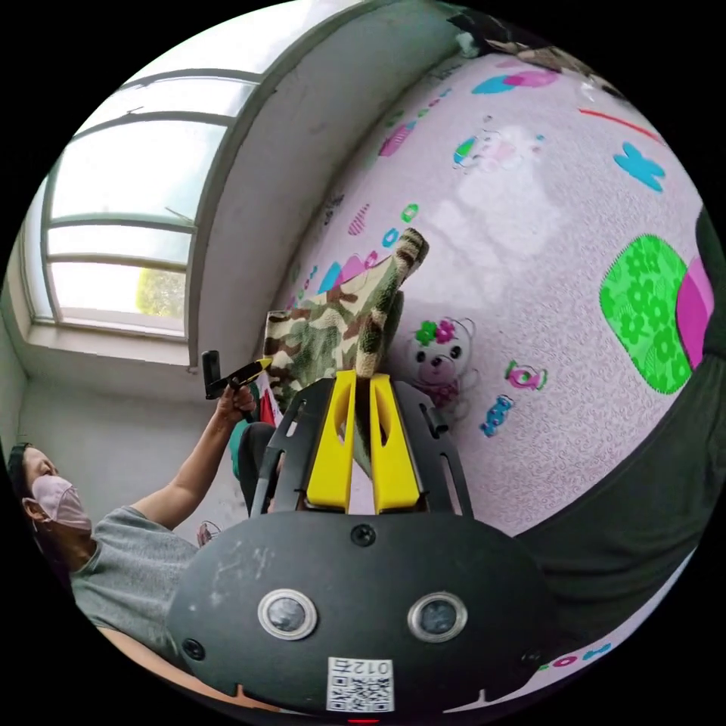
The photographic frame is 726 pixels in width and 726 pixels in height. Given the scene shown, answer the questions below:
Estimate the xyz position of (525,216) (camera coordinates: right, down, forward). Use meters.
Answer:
(0.201, -0.192, 0.176)

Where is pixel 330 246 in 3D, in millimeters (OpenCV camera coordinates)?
(-113, -395, 605)

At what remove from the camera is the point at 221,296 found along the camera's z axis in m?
0.966

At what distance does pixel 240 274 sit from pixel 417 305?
3.348ft

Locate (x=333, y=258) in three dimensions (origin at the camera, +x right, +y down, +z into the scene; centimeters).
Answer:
(-9.4, -33.2, 57.3)

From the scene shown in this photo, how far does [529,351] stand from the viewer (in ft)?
0.600

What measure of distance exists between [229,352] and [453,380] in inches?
60.51

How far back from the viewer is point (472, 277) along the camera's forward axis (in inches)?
9.51

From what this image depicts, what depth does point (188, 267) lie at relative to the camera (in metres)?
0.879

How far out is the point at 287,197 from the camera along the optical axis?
2.275 feet

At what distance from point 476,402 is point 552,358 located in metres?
0.099

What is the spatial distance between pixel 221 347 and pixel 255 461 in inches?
42.82

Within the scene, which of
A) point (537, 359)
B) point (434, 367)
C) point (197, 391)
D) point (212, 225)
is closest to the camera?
point (537, 359)

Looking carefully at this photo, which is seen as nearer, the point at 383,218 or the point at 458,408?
the point at 458,408

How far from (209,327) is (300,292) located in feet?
2.560

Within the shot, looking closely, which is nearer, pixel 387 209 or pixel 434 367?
pixel 434 367

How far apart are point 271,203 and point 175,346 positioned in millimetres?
1324

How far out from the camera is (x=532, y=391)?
0.177 m

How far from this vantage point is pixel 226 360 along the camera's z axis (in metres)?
1.378

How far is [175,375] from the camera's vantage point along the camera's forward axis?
127.7cm

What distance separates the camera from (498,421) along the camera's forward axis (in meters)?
0.203

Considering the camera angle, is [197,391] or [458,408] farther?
[197,391]

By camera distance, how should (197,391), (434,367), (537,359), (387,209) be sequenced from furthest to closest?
(197,391) > (387,209) > (434,367) > (537,359)
